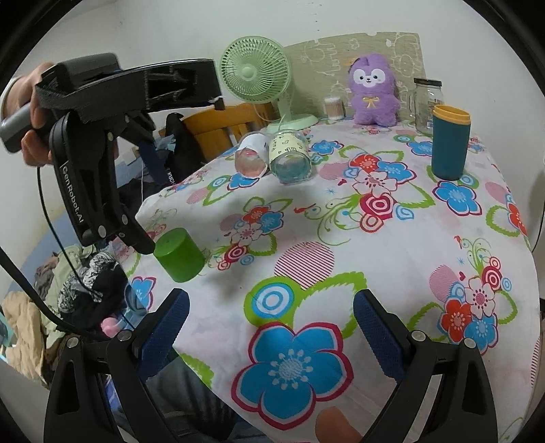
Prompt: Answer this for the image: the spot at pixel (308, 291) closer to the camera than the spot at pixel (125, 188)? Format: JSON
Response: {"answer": true}

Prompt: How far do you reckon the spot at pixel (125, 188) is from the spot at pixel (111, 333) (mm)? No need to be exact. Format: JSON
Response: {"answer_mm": 854}

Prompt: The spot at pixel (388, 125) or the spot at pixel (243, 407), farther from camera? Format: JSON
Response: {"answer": "spot at pixel (388, 125)"}

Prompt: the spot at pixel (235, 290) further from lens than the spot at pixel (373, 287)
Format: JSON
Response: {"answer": true}

